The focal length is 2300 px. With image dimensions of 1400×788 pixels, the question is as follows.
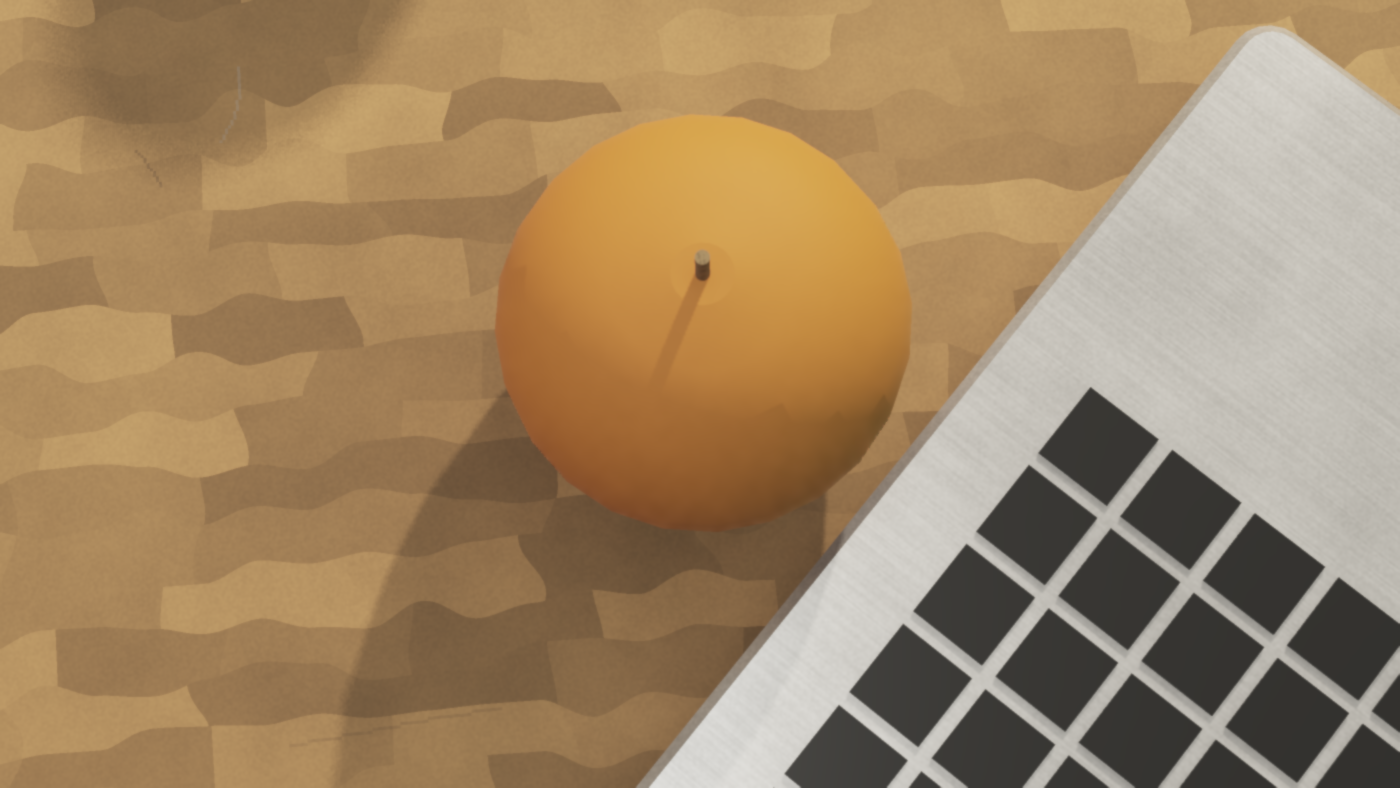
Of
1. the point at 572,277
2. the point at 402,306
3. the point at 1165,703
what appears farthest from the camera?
the point at 402,306

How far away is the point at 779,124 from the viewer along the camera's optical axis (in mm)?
455

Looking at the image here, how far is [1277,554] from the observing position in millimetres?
423

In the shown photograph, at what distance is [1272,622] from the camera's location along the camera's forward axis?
1.380 feet

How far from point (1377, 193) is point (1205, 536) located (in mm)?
75

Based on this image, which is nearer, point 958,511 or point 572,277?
point 572,277

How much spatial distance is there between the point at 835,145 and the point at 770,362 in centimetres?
8.9

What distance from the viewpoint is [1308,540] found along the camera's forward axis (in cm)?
42.5

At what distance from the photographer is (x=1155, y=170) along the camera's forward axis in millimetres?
440

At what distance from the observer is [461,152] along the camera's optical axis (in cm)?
45.4

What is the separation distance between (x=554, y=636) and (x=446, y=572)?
2.4 centimetres

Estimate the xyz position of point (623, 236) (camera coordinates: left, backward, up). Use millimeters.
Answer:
(13, -381, 26)

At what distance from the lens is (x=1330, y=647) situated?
1.376 feet

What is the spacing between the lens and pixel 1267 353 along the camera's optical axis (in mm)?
432

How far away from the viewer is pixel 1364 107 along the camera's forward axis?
1.451 feet

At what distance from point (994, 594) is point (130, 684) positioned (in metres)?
0.163

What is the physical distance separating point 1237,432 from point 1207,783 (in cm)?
6.5

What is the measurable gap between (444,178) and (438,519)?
6.8cm

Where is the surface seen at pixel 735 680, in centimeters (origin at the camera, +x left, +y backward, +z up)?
(-0.6, -42.0, -5.2)

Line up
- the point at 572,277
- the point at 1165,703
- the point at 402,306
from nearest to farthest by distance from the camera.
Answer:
the point at 572,277 < the point at 1165,703 < the point at 402,306

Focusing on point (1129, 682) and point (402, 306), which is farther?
point (402, 306)

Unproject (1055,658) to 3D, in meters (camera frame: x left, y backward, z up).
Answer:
(-0.065, -0.419, -0.048)
